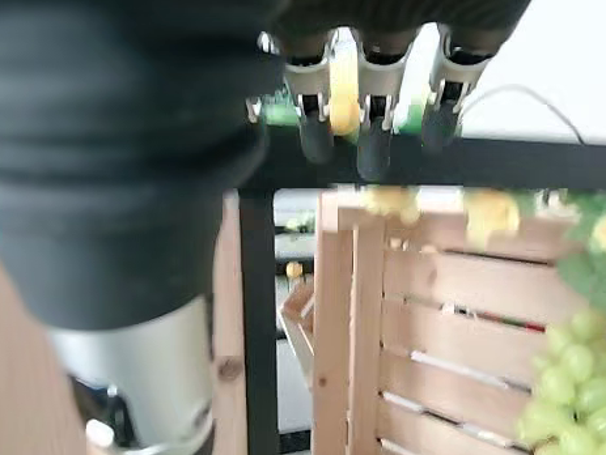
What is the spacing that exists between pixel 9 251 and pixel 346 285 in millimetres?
398

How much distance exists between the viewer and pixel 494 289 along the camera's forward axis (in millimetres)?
414

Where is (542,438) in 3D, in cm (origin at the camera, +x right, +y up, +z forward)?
(15.4, -13.6, 25.5)

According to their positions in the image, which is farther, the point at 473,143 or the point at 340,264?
the point at 340,264

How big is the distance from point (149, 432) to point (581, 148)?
0.209 m

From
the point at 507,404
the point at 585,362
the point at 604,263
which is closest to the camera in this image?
the point at 585,362

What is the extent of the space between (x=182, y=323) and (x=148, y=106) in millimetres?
38

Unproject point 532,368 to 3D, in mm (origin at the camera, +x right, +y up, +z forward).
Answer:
(228, -140, 397)

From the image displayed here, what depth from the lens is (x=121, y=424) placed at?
3.08 inches

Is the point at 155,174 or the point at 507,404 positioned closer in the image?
the point at 155,174

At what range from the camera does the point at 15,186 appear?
0.053 m

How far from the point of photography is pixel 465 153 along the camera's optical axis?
17.4cm

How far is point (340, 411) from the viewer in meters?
0.488

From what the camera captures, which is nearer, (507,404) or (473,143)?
(473,143)

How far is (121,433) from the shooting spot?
0.079 metres

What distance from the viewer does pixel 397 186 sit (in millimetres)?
171

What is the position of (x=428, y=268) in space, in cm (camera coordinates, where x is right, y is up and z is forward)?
(14.3, -4.7, 46.1)

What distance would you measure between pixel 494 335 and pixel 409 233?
141mm

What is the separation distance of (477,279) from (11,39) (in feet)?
1.453

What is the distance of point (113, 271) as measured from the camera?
0.061m

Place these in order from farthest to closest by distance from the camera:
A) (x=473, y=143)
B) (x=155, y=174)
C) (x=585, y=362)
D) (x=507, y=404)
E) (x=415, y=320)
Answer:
(x=415, y=320) > (x=507, y=404) > (x=585, y=362) > (x=473, y=143) > (x=155, y=174)

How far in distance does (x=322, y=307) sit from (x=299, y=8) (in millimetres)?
365

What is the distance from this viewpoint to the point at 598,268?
0.337 metres
